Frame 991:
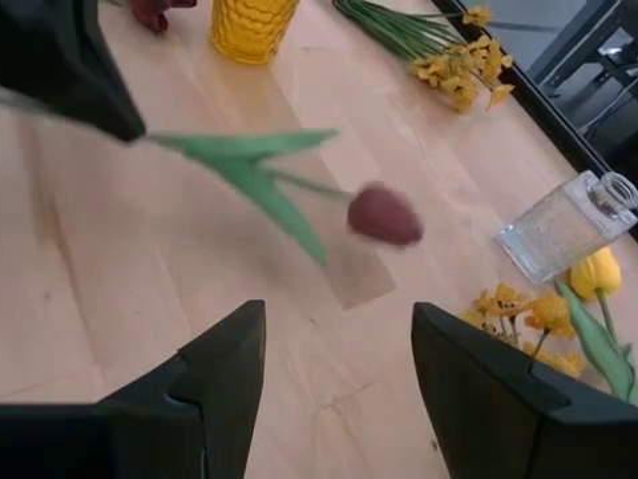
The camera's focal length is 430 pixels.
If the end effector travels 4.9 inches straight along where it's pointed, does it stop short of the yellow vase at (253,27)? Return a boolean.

True

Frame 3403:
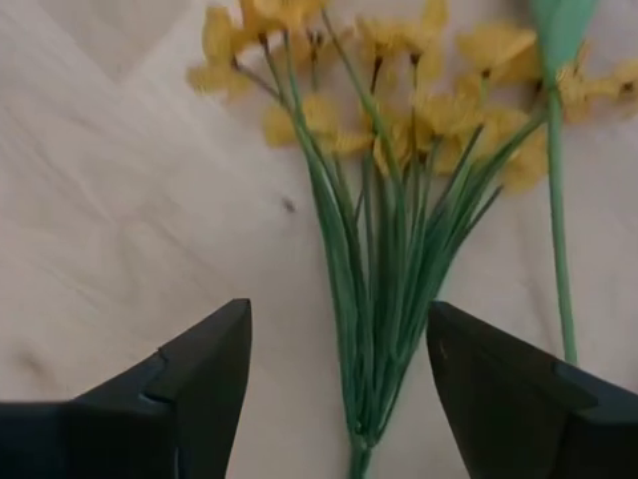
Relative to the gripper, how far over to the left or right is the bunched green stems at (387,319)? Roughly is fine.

Right: 1 inch.

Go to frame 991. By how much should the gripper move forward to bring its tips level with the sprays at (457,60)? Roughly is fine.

~15 inches.

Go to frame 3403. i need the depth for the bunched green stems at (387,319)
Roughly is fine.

~7 inches.

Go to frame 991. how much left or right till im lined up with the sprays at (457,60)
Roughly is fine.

Right: 6 inches.

